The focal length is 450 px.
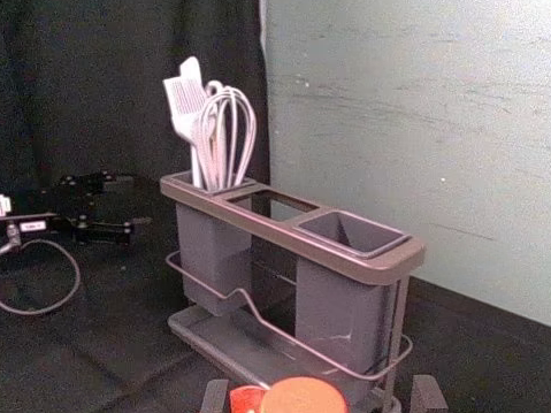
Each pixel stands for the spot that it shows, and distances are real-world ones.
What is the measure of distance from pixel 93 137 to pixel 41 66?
15.6 centimetres

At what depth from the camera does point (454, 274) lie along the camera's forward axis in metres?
0.851

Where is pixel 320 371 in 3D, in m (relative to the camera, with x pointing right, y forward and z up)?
(0.033, 0.329, -0.122)

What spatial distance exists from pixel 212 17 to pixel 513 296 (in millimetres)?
799

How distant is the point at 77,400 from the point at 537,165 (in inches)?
27.86

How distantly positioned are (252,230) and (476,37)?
593mm

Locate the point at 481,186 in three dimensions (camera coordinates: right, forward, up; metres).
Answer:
(0.358, 0.775, 0.034)

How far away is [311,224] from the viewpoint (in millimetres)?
320

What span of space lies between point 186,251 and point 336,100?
1.998 feet

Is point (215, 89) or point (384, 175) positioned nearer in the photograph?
point (215, 89)

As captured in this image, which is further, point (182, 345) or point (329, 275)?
point (182, 345)

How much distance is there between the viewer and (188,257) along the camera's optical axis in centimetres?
41.7

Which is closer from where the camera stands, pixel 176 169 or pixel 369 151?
pixel 369 151

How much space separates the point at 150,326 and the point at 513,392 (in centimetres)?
35.2

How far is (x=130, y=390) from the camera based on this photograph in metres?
0.387

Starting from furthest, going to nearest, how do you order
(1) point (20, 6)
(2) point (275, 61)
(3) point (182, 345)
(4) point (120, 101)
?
(2) point (275, 61), (4) point (120, 101), (1) point (20, 6), (3) point (182, 345)

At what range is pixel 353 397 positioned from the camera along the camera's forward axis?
311 mm

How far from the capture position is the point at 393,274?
10.40 inches

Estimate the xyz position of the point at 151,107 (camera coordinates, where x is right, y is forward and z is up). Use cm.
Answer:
(-26.0, 96.6, 20.7)

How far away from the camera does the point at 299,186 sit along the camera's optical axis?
1.060m

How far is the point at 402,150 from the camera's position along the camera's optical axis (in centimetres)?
85.9

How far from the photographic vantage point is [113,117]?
3.039ft

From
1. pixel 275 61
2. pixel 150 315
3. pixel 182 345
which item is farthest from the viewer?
pixel 275 61
